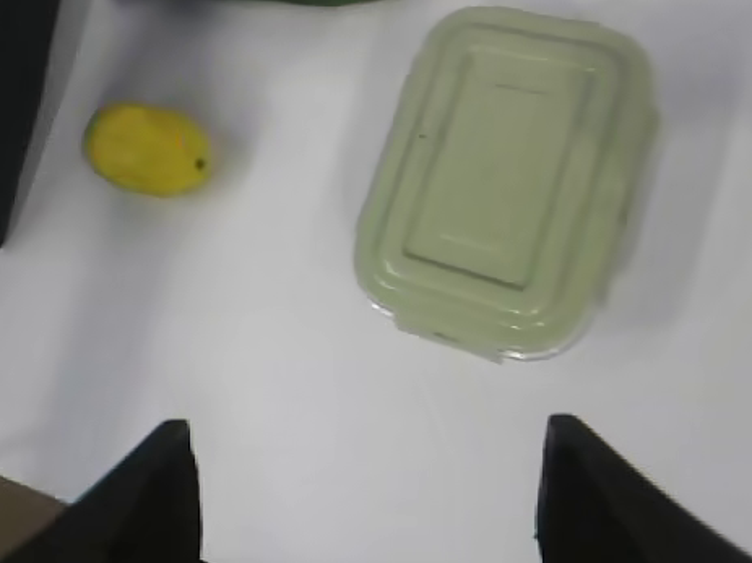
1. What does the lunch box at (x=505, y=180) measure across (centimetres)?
11.3 cm.
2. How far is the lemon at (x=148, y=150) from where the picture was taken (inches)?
15.6 in.
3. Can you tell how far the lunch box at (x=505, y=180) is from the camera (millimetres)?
336 mm.
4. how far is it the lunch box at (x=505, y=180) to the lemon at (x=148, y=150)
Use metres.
0.180 m.
